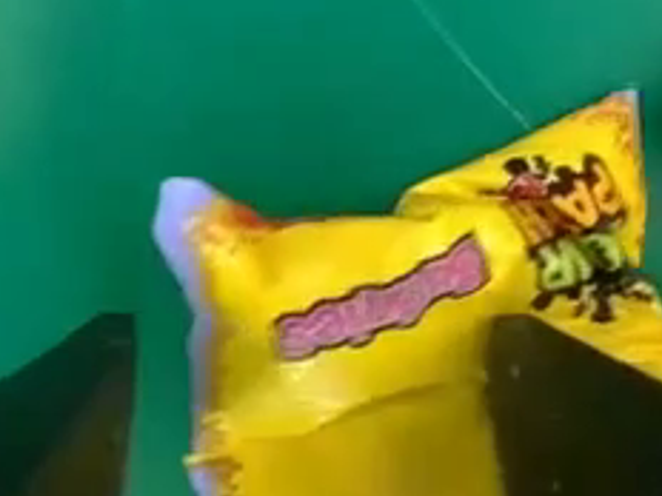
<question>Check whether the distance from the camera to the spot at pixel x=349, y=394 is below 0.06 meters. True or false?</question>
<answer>false</answer>
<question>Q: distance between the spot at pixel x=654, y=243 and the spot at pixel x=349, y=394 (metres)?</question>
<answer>0.053</answer>
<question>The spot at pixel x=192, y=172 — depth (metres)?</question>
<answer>0.112</answer>
